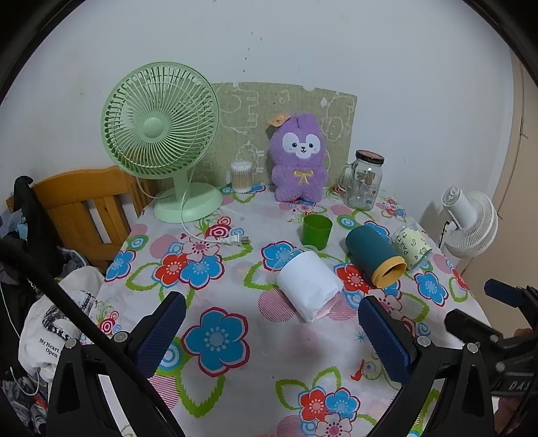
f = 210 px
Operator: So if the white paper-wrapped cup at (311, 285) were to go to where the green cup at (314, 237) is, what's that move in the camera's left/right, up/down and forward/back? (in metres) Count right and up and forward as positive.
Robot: (0.029, 0.053, 0.120)
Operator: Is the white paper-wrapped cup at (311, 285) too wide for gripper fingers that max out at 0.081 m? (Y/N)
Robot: N
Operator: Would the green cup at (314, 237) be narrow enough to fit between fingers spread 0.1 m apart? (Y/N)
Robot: Y
